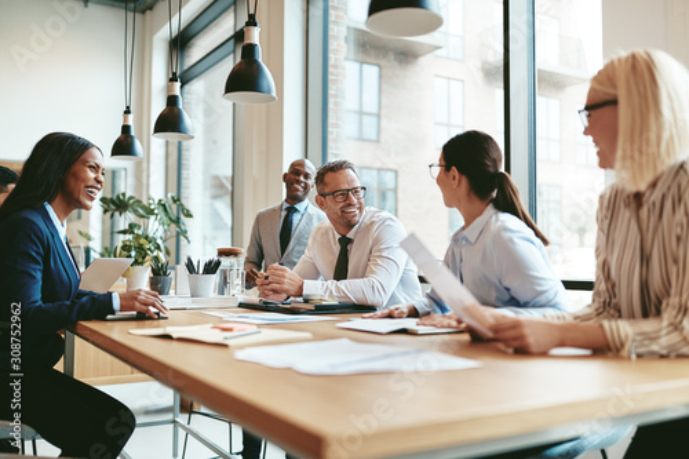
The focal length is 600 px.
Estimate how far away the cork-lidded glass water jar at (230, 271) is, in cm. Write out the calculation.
Edge pixels: (231, 247), (231, 296)
True size ≈ 24.9 cm
Size in pixels = 296 - 247 = 49 px
Distance = focal length × true size / size in pixels = 600 × 24.9 / 49 = 304.9 cm
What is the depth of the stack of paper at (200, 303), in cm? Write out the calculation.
Edge pixels: (163, 302), (238, 303)
True size ≈ 31.2 cm
Size in pixels = √((238 - 163)² + (303 - 302)²) = 75 px
Distance = focal length × true size / size in pixels = 600 × 31.2 / 75 = 249.6 cm
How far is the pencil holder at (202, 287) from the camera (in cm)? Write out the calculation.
Edge pixels: (188, 282), (216, 282)
True size ≈ 12.5 cm
Size in pixels = 216 - 188 = 28 px
Distance = focal length × true size / size in pixels = 600 × 12.5 / 28 = 267.9 cm
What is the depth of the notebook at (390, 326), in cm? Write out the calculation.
Edge pixels: (342, 328), (451, 328)
True size ≈ 30.3 cm
Size in pixels = 451 - 342 = 109 px
Distance = focal length × true size / size in pixels = 600 × 30.3 / 109 = 166.8 cm
